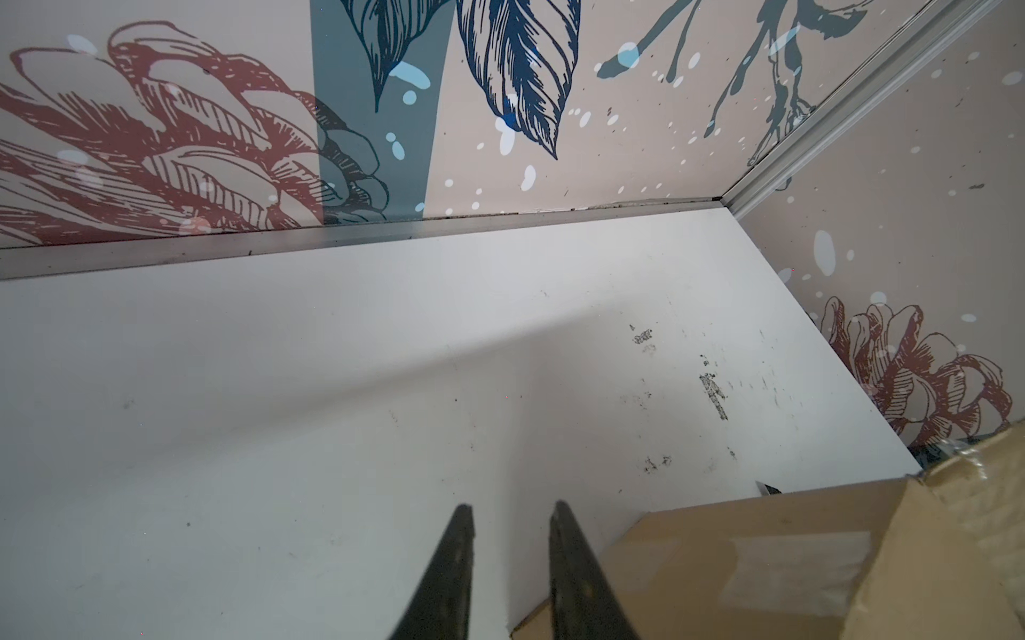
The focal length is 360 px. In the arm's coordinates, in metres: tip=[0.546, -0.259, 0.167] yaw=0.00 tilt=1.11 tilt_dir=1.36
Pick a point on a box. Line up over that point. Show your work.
Box: pixel (856, 561)
Where the gripper would land: (409, 552)
Offset right in the picture ~ 0.123 m
Offset up in the picture ~ -0.009 m
Picture right, in the arm's axes = (cos(yaw), sin(yaw)) = (cos(0.00), sin(0.00)) = (1.000, 0.000)
Picture up, in the arm's axes = (-sin(yaw), cos(yaw)) = (0.000, 1.000)
Move = offset right * picture right + offset up * picture up = 0.123 * (1.000, 0.000) + (-0.009) * (0.000, 1.000) = (0.123, -0.009) m
Goal = tip + move = (0.546, -0.259) + (0.123, -0.009) = (0.669, -0.268) m
Distance to move = sqrt(0.123**2 + (-0.009)**2) = 0.123 m
Lined up before the move (within 0.02 m)? 0.123 >= 0.02, so no
